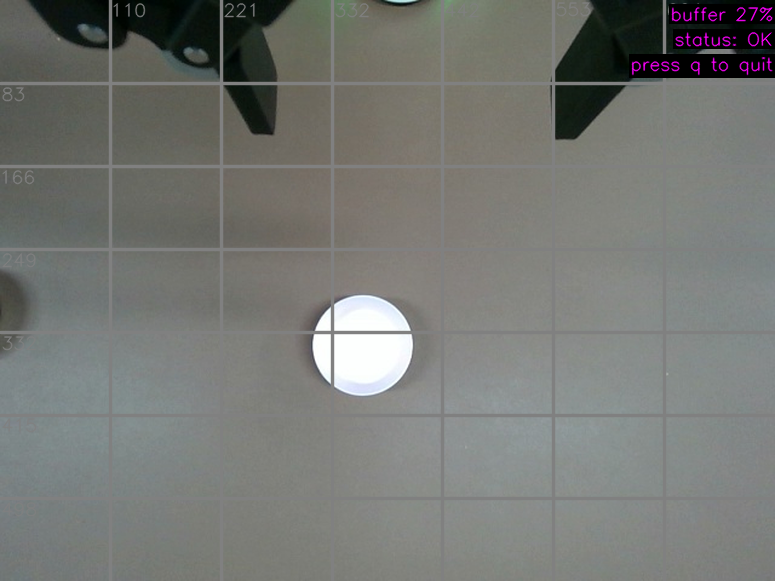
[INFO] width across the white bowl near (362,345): 125mm.
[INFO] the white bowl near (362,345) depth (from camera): 605mm.
